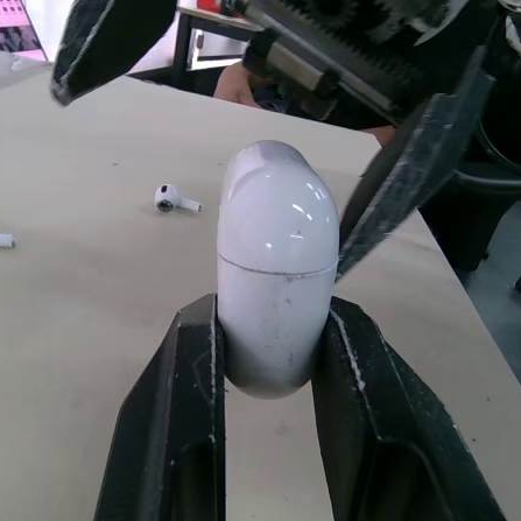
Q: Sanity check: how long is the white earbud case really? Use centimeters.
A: Maybe 4.8 centimetres.
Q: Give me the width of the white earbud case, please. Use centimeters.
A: I'd put it at 2.0 centimetres.
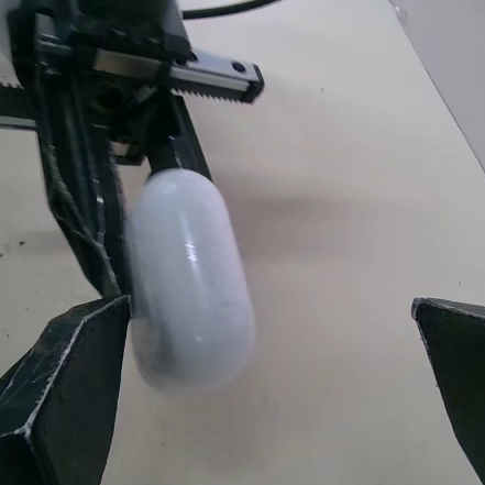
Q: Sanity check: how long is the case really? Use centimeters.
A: Maybe 4.8 centimetres.
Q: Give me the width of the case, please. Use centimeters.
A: I'd put it at 2.5 centimetres.
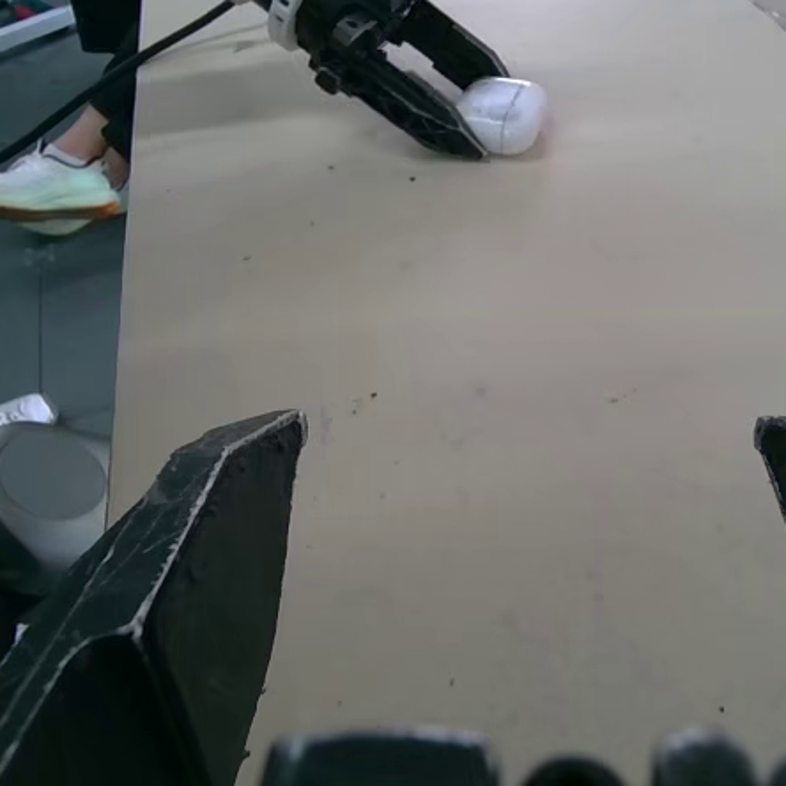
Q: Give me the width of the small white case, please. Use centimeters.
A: I'd put it at 4.1 centimetres.
